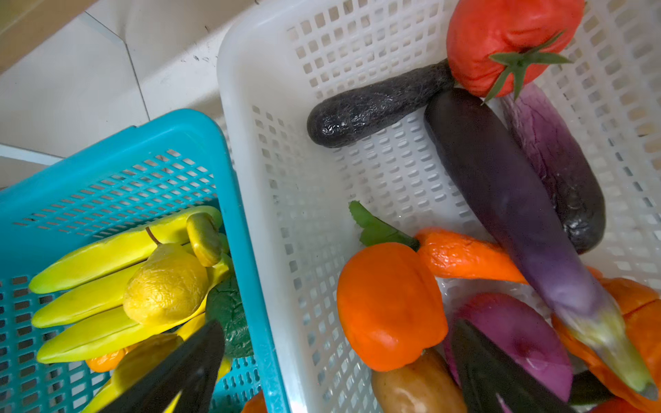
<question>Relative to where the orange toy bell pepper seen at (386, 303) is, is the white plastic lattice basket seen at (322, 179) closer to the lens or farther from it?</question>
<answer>Farther</answer>
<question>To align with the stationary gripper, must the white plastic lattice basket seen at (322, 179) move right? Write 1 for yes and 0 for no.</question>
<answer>1</answer>
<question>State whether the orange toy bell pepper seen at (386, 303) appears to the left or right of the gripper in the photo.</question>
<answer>Right</answer>
